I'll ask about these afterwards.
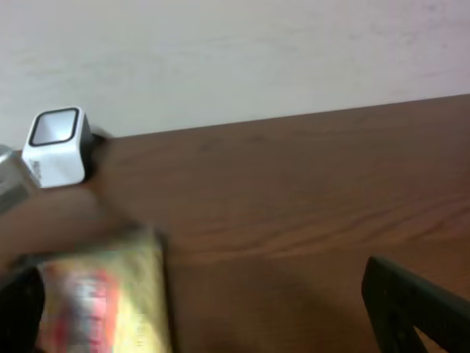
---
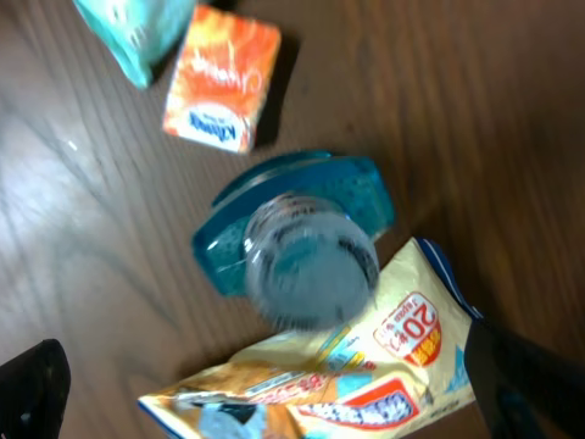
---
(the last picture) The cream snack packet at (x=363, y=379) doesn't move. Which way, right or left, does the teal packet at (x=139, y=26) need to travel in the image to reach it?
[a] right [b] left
a
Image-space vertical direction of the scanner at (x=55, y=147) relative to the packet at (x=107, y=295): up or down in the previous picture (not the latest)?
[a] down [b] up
b
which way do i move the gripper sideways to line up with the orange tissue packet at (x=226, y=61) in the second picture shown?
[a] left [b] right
a
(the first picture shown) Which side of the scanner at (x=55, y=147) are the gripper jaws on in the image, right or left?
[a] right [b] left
a
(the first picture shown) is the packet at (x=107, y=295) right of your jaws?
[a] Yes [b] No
b
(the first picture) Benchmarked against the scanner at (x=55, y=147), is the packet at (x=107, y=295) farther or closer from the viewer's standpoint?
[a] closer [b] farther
a
